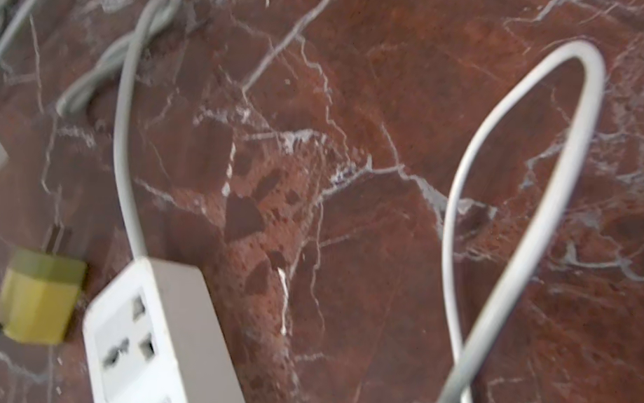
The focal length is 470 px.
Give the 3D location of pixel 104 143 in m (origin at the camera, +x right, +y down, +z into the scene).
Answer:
(-0.146, -0.038, 0.337)

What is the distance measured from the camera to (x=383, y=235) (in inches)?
7.68

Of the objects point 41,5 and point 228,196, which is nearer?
point 228,196

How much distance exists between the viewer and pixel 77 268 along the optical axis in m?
0.301

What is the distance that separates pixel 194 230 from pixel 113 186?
89mm

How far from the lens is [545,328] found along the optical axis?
0.496 feet

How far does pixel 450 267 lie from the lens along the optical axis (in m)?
0.175

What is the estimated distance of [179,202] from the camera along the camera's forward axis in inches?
10.82

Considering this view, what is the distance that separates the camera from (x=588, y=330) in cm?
14.4

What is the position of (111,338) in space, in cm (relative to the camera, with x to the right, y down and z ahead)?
(-9.2, 5.6, 22.5)

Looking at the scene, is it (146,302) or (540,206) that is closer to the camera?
(540,206)

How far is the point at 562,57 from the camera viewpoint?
17.0 cm

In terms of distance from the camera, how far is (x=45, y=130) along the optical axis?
39.2 cm

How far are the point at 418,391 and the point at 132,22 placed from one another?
326 mm

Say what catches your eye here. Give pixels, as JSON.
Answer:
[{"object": "white cable", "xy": [516, 213]}]

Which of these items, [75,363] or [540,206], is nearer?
[540,206]

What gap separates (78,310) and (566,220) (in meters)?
0.273

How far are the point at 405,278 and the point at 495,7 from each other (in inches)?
4.48
